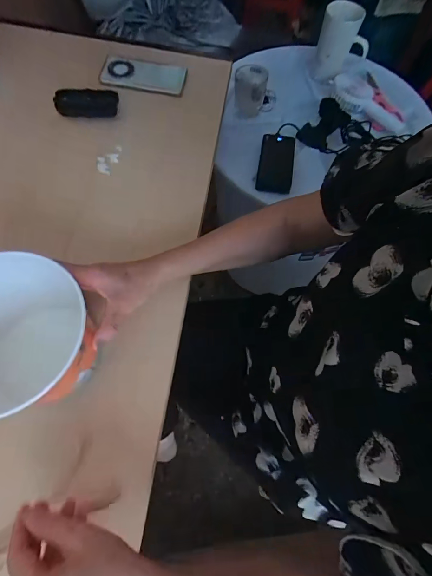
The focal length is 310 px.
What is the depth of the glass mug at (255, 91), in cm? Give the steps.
Edge pixels: (251, 64), (251, 118)
Real span ≈ 12.9 cm
Span in pixels = 118 − 64 = 54 px
Distance from the camera = focal length × real span / span in pixels = 310 × 12.9 / 54 = 74.1 cm
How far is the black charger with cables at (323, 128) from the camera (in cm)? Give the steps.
Edge pixels: (337, 102), (304, 145)
Real span ≈ 12.9 cm
Span in pixels = √((337 − 304)² + (145 − 102)²) = 54 px
Distance from the camera = focal length × real span / span in pixels = 310 × 12.9 / 54 = 74.1 cm
